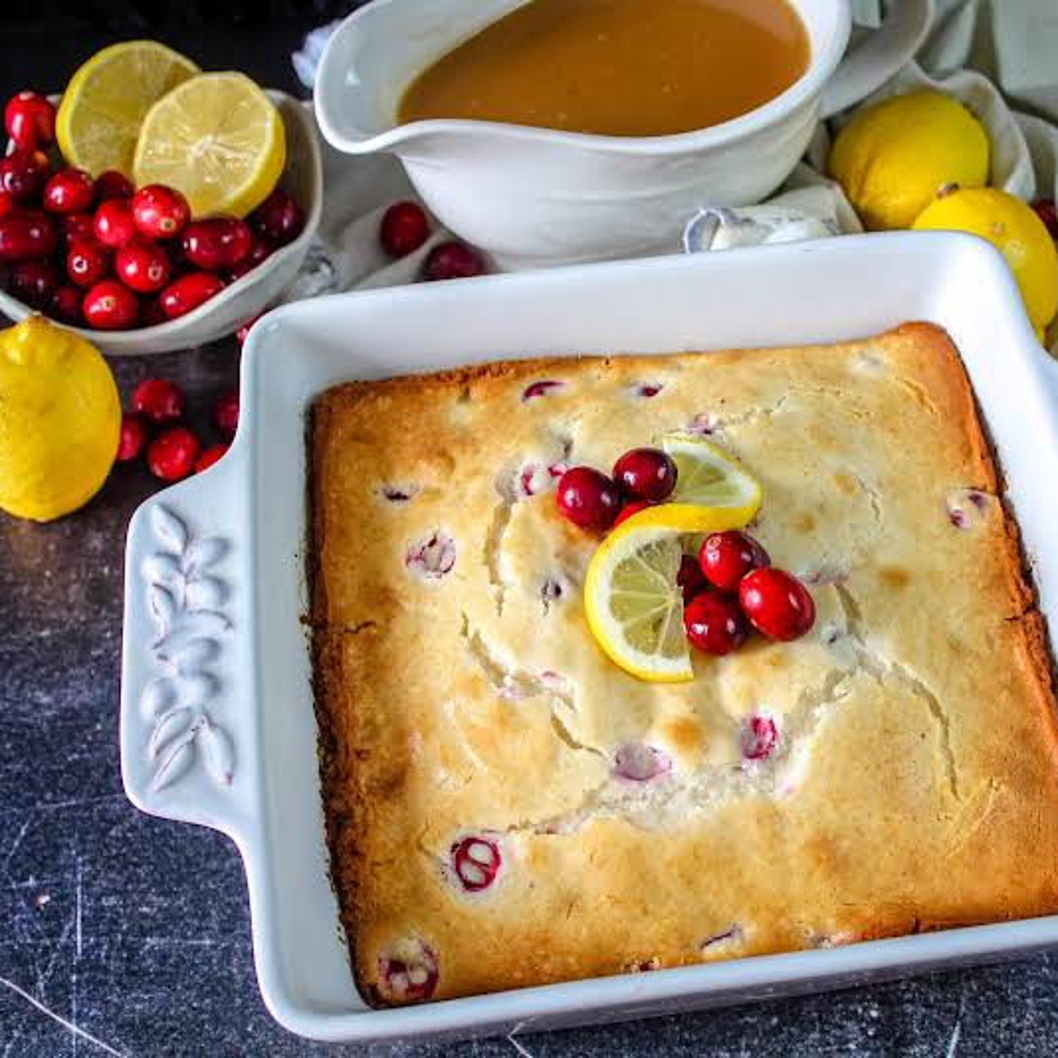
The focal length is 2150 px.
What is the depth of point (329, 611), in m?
0.61
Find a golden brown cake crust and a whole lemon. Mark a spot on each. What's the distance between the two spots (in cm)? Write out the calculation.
Golden brown cake crust: pixel (553, 716), depth ≈ 59.1 cm
Whole lemon: pixel (38, 419), depth ≈ 65.9 cm
Gap across the image ≈ 18.2 cm
Depth gap = 65.9 - 59.1 = 6.8 cm
Total distance = √(gap across the image² + depth gap²) = √(18.2² + 6.8²) = 19.4 cm
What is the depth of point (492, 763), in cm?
58.7
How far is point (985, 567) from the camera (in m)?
0.62
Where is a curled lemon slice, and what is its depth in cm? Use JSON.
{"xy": [654, 563], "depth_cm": 59.0}
